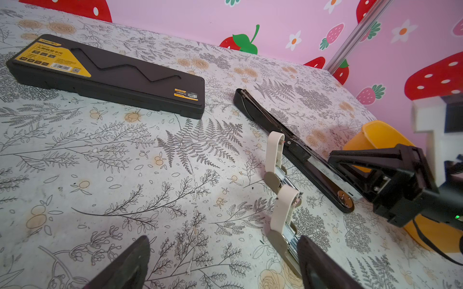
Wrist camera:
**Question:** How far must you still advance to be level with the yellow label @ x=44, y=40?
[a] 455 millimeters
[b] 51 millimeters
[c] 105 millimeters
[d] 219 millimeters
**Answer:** [d] 219 millimeters

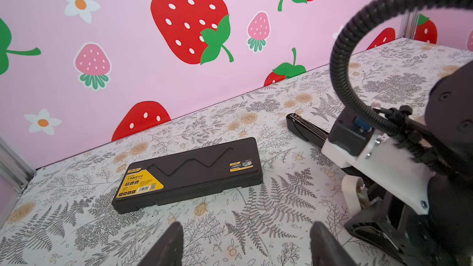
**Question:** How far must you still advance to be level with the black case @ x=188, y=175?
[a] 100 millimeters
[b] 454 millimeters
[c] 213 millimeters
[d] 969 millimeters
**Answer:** [c] 213 millimeters

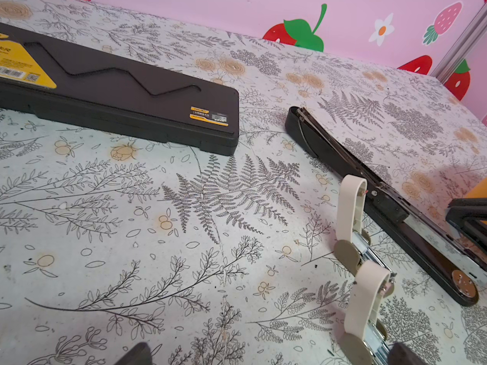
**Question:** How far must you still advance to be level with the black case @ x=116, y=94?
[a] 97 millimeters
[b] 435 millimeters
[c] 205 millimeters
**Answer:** [c] 205 millimeters

